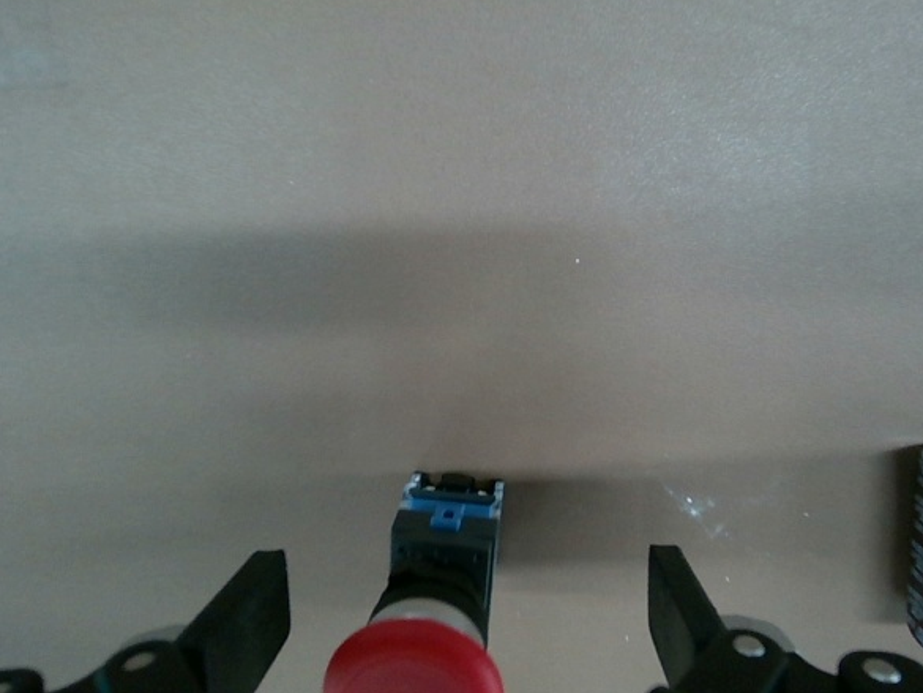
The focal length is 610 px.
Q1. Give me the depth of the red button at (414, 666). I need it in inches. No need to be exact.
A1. Roughly 5 in.

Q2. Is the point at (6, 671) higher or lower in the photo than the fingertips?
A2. Lower.

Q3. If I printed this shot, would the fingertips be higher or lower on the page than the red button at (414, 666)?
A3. Higher.

